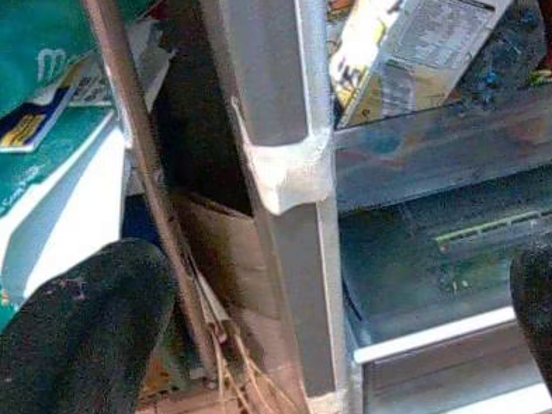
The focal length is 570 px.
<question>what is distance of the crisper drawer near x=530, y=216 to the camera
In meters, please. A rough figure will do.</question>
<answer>approx. 0.48 meters</answer>
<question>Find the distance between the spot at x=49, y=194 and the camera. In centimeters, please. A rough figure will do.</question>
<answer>approx. 42 centimeters</answer>
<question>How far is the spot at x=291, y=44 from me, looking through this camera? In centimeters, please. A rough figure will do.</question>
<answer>approx. 19 centimeters</answer>
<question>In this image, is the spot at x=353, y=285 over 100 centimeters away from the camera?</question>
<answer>no</answer>
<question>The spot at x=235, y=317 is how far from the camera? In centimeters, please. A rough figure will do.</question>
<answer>approx. 83 centimeters</answer>
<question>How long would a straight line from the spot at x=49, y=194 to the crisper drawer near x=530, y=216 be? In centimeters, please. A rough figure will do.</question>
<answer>approx. 39 centimeters</answer>
